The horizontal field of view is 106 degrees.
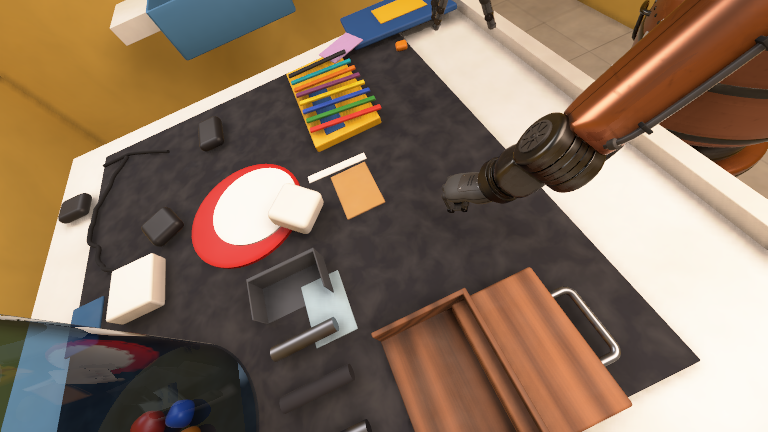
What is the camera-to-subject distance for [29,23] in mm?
1454

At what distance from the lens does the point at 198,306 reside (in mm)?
598

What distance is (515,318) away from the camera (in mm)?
426

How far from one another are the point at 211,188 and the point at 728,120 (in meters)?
1.197

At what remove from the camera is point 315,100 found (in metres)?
0.796

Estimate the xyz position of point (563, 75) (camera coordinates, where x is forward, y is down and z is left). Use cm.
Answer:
(66.6, -32.3, -41.2)

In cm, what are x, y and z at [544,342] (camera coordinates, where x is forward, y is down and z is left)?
(40.4, 17.7, -22.4)

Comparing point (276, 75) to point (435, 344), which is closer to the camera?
point (435, 344)

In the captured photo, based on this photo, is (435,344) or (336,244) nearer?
(435,344)

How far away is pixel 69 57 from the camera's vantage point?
1.608 meters

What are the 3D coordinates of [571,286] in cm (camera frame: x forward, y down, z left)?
(47.2, 11.5, -30.5)

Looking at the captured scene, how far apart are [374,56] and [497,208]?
0.629 meters

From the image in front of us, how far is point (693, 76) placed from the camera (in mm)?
234

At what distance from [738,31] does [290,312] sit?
2.092ft

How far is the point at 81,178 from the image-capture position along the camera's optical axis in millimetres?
928

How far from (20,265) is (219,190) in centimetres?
132.8

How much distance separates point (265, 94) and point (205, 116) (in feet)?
0.679

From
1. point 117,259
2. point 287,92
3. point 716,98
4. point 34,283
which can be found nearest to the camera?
point 716,98

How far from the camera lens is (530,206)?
1.812 ft

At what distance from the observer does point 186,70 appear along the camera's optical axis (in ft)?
6.125

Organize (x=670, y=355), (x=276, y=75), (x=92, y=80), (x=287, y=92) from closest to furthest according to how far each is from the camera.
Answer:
(x=670, y=355)
(x=287, y=92)
(x=276, y=75)
(x=92, y=80)

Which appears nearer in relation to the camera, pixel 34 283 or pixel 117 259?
pixel 117 259

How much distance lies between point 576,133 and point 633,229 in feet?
1.123
